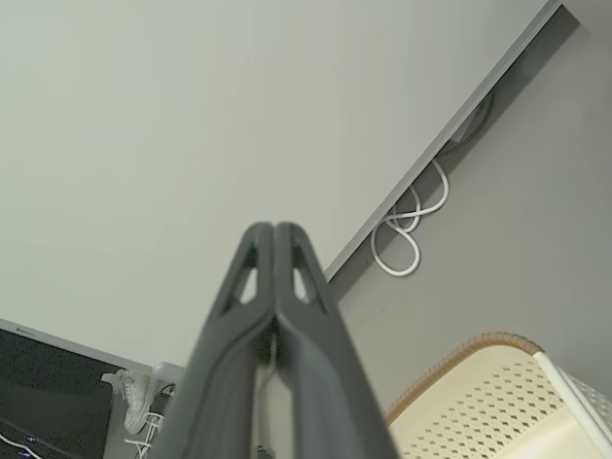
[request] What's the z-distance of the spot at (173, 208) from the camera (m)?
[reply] Around 0.778 m.
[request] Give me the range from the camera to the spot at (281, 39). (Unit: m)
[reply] Around 0.653 m.
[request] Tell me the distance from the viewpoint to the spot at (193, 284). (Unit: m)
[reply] Around 0.874 m.
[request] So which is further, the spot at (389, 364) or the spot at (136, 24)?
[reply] The spot at (389, 364).
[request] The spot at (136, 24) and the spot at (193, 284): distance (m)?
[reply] Around 0.442 m.
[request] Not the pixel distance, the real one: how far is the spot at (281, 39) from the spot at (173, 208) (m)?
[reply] Around 0.307 m.
